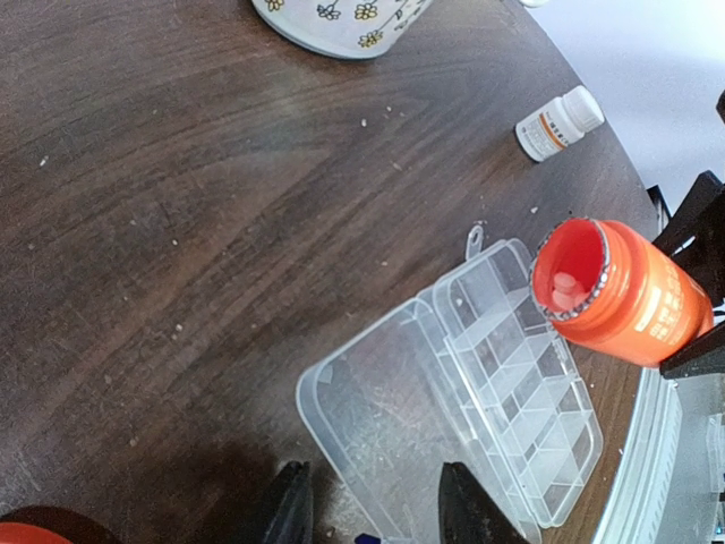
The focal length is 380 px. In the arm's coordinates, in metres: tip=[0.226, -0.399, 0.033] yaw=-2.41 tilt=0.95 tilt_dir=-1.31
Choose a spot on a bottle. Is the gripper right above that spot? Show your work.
Bottle: pixel (610, 291)
Where the gripper would land: (338, 473)
Gap right in the picture ~ 0.071 m
Gap up in the picture ~ 0.056 m
Picture right, in the arm's axes = (cos(yaw), sin(yaw)) = (cos(-2.41), sin(-2.41)) = (-0.744, -0.668)
Picture up, in the arm's axes = (-sin(yaw), cos(yaw)) = (0.668, -0.744)
Move = gap right * picture right + gap up * picture up = 0.071 * (-0.744, -0.668) + 0.056 * (0.668, -0.744) = (-0.015, -0.089) m
Target = tip + move = (0.226, -0.399) + (-0.015, -0.089) = (0.211, -0.488) m
Length of the move = sqrt((-0.015)**2 + (-0.089)**2) = 0.090 m
Lined up (within 0.02 m)? 0.090 >= 0.02, so no
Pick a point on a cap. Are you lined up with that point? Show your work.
Cap: pixel (582, 108)
Where the gripper would land: (338, 473)
Gap right in the picture ~ 0.131 m
Gap up in the picture ~ 0.193 m
Picture right, in the arm's axes = (cos(yaw), sin(yaw)) = (cos(-2.41), sin(-2.41)) = (-0.744, -0.668)
Picture up, in the arm's axes = (-sin(yaw), cos(yaw)) = (0.668, -0.744)
Move = gap right * picture right + gap up * picture up = 0.131 * (-0.744, -0.668) + 0.193 * (0.668, -0.744) = (0.031, -0.231) m
Target = tip + move = (0.226, -0.399) + (0.031, -0.231) = (0.257, -0.630) m
Length of the move = sqrt(0.031**2 + (-0.231)**2) = 0.233 m
Lined up (within 0.02 m)? 0.233 >= 0.02, so no
